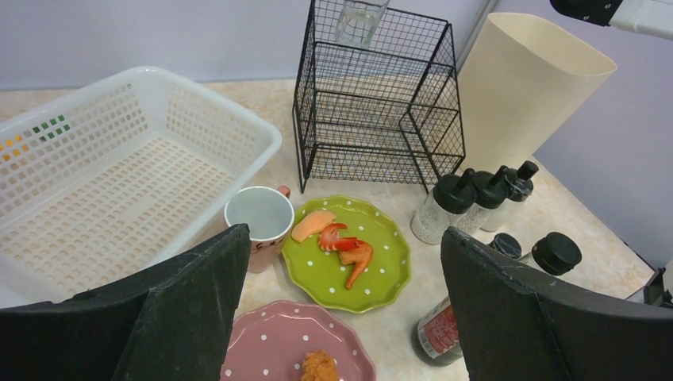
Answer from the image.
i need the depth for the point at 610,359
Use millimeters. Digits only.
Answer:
54
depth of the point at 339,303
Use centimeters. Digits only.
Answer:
45.6
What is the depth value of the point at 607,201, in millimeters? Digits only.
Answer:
787
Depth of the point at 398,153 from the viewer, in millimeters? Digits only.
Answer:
697
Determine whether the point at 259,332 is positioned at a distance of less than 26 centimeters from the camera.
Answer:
Nope
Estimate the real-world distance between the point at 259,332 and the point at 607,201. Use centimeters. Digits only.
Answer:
82.2
